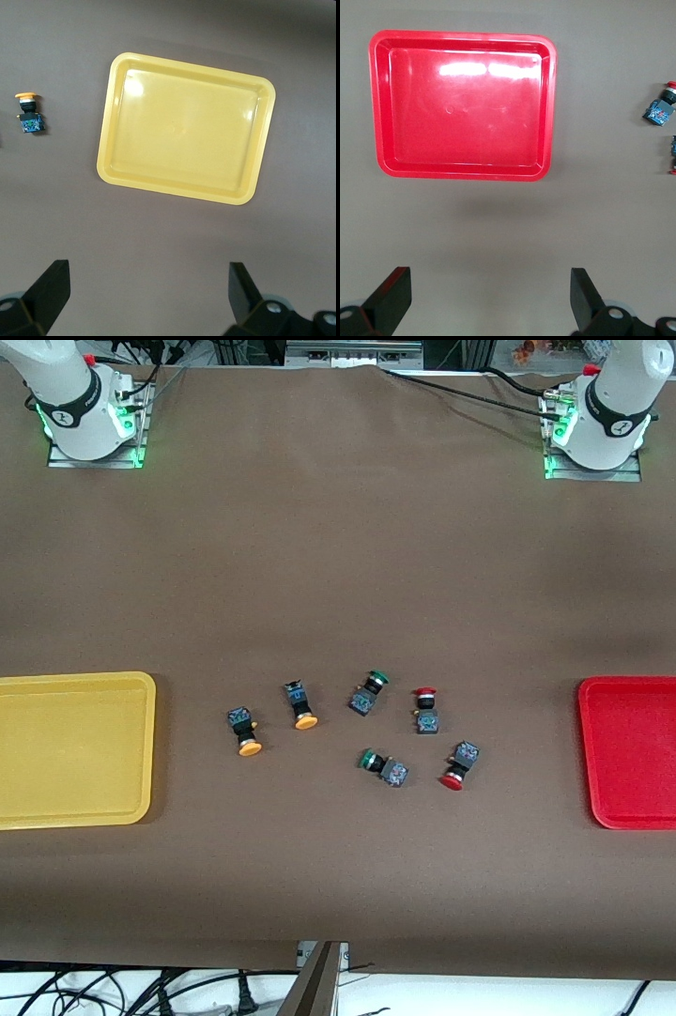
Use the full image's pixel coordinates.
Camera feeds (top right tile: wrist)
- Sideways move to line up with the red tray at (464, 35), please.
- left: 2.6 in
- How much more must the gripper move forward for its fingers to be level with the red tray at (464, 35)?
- 12.7 in
